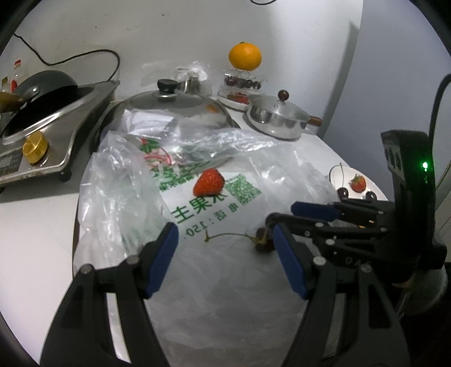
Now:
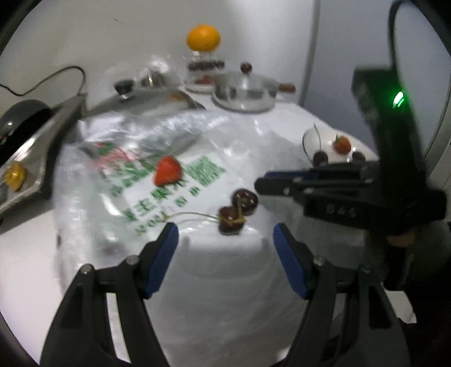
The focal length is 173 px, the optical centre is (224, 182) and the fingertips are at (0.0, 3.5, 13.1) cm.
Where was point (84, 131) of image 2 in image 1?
[128, 123]
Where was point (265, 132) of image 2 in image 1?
[302, 163]
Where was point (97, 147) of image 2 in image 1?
[141, 143]
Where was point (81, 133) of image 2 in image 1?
[126, 124]
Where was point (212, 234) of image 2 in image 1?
[244, 250]
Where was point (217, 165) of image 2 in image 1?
[253, 185]
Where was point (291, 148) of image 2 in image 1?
[323, 182]
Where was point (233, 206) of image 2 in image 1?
[265, 227]
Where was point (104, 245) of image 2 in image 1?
[136, 244]
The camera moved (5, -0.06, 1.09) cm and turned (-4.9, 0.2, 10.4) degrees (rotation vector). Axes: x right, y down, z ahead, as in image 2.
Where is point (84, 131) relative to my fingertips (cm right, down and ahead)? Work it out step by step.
Same point in image 1: (128, 123)
Lens distortion: too large to triangulate
Depth by eye ≈ 16.0 cm
Right of the camera ≈ -17.9 cm
Down from the camera ≈ -6.5 cm
From the fingertips = (right, down, depth) - fingertips = (-17.9, -6.5, 16.0) - (0.0, 3.5, 13.1) = (-17.9, -10.0, 2.9) cm
Between the fingers? no
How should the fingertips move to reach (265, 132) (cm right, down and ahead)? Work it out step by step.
Same point in image 1: (302, 163)
Lens distortion: too large to triangulate
Depth by eye ≈ 21.8 cm
Right of the camera ≈ 5.5 cm
Down from the camera ≈ -6.6 cm
From the fingertips = (right, down, depth) - fingertips = (5.5, -6.6, 21.8) - (0.0, 3.5, 13.1) = (5.5, -10.1, 8.7) cm
Between the fingers? no
